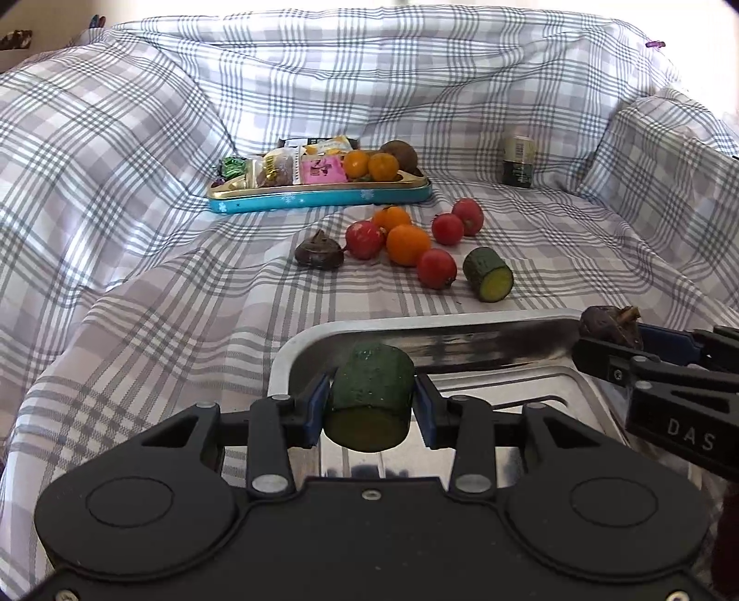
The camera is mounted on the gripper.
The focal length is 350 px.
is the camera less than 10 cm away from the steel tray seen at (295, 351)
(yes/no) no
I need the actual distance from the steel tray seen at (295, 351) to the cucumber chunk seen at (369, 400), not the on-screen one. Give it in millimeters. 102 mm
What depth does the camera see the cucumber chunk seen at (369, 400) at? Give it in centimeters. 11.9 cm
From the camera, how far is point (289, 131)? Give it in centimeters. 53.9 cm
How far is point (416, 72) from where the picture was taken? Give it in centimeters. 47.1 cm
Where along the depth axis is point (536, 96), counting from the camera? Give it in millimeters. 475 mm
